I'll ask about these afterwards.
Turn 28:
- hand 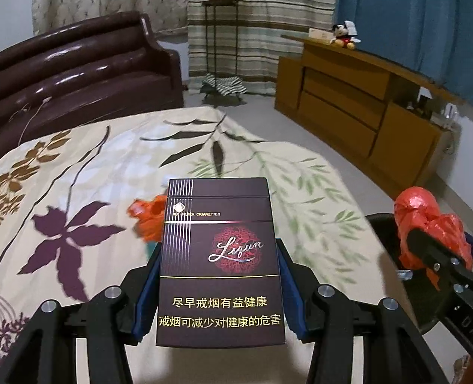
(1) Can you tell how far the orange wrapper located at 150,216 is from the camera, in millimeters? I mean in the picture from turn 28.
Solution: 180 mm
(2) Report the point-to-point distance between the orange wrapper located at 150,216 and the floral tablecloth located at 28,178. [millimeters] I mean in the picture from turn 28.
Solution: 265 mm
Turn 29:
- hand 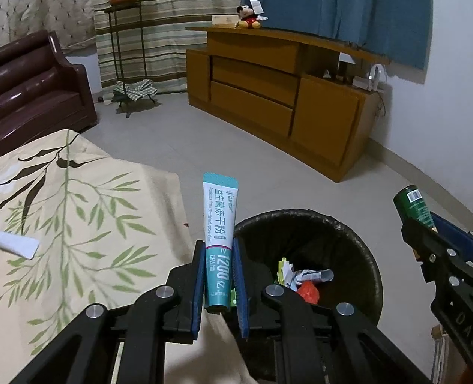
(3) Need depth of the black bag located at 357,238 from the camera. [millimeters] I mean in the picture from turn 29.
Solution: 304 mm
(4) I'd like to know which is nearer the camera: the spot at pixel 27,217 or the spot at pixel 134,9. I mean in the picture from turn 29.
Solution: the spot at pixel 27,217
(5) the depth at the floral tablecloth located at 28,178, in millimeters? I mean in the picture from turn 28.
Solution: 250 mm
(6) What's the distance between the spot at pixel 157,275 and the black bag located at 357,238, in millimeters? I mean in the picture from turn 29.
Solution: 283 mm
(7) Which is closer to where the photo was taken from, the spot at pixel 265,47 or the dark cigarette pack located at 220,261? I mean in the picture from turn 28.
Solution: the dark cigarette pack located at 220,261
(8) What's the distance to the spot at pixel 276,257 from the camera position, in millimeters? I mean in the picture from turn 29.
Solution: 382 mm
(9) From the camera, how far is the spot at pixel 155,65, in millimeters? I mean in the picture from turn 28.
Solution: 1672 mm
